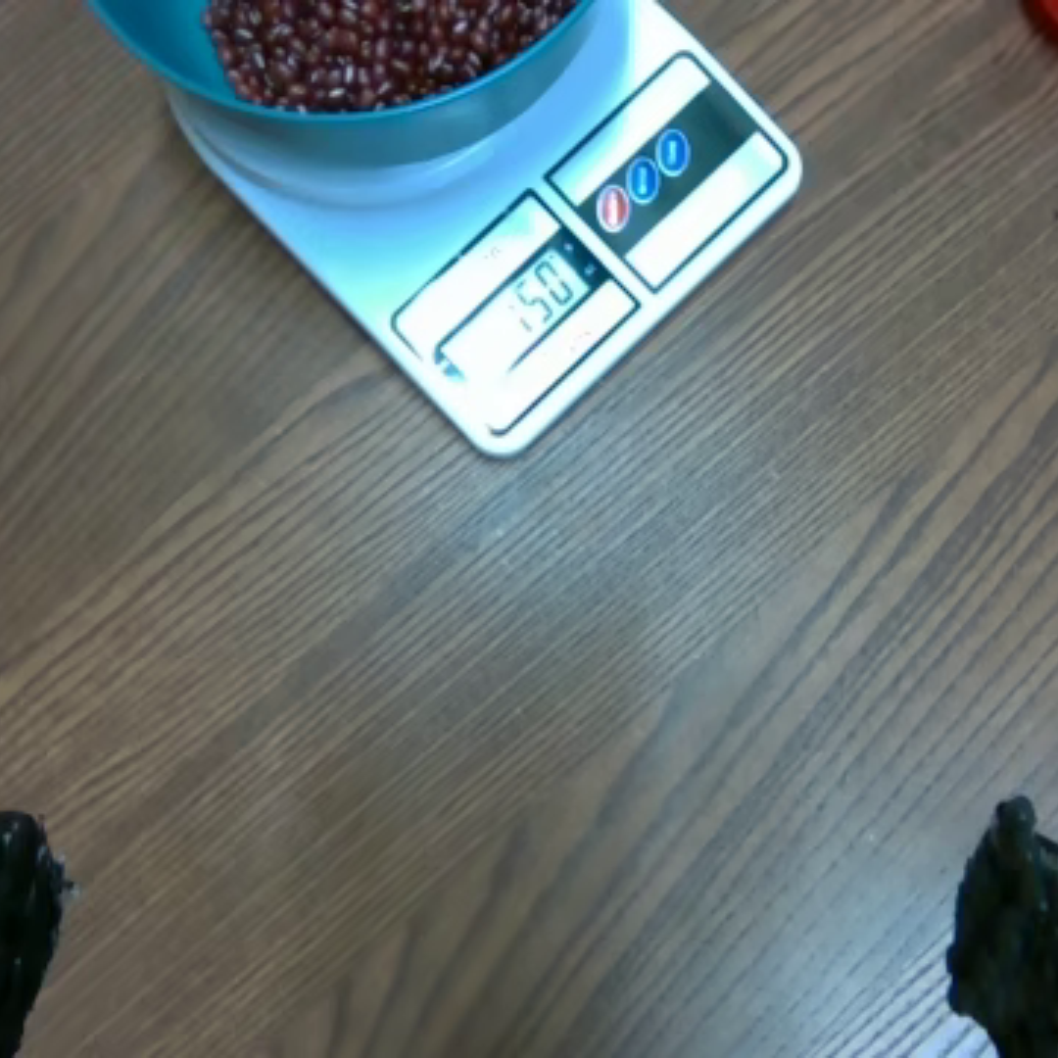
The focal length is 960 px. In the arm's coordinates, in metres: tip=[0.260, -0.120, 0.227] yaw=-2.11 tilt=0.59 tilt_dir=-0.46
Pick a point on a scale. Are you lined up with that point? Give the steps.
Scale: at (506, 254)
Spot straight below the gripper: (551, 718)
Gap right in the image ≈ -0.015 m
Gap up in the image ≈ 0.156 m
Image right, in the arm's axes = (cos(yaw), sin(yaw)) = (cos(-2.11), sin(-2.11)) = (-0.513, -0.858)
Image up, in the arm's axes = (-sin(yaw), cos(yaw)) = (0.858, -0.513)
Move = gap right × image right + gap up × image up = -0.015 × (-0.513, -0.858) + 0.156 × (0.858, -0.513) = (0.142, -0.067) m
Target = tip + move = (0.260, -0.120) + (0.142, -0.067) = (0.402, -0.187) m
Length of the move = √(0.142² + (-0.067)²) = 0.157 m
Lined up (within 0.02 m)? 0.157 ≥ 0.02, so no
